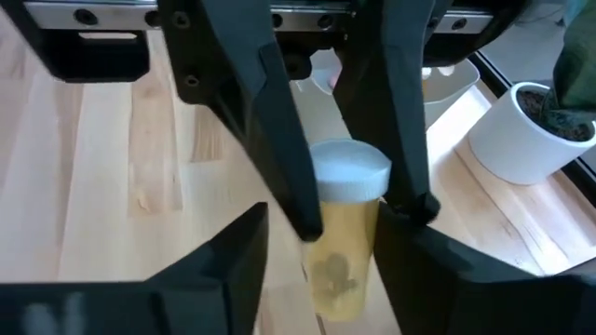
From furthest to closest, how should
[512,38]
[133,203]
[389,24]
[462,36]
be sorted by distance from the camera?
[512,38] → [133,203] → [462,36] → [389,24]

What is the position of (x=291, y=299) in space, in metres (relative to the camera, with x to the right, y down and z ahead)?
(-0.003, 0.103, 0.232)

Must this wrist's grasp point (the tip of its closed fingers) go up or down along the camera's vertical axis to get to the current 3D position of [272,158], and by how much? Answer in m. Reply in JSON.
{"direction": "up", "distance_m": 0.020}

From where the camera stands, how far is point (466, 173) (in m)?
0.343

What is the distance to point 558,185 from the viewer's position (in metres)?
0.358

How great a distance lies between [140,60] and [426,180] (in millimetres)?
115

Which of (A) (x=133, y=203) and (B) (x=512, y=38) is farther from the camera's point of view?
(B) (x=512, y=38)

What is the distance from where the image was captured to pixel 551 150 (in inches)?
11.89

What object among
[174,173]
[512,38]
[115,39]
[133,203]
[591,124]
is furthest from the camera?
[512,38]

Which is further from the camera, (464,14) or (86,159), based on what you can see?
(86,159)

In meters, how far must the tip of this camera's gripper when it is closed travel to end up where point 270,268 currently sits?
0.151

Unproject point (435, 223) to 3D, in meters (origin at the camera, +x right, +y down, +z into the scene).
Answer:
(0.137, 0.057, 0.296)

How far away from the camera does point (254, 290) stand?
0.270 ft

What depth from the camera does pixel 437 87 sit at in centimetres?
36.5

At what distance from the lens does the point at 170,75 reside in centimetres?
35.1

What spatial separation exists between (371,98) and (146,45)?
0.092 meters

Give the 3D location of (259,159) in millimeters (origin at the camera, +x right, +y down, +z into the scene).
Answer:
(-10, -2, 84)

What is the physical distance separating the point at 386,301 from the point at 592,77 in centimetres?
25.2

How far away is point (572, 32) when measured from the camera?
239 mm

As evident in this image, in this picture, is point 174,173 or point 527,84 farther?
point 527,84

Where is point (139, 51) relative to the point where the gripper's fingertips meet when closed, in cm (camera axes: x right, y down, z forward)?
(-7.4, -6.5, 1.2)

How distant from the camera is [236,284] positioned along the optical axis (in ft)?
0.209

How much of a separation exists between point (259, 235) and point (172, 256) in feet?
0.594

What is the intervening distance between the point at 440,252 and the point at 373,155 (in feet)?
0.104

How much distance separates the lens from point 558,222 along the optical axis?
12.77 inches

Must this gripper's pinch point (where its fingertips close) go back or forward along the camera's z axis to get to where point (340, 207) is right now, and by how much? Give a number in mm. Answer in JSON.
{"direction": "back", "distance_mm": 30}

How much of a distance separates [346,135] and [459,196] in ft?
0.456
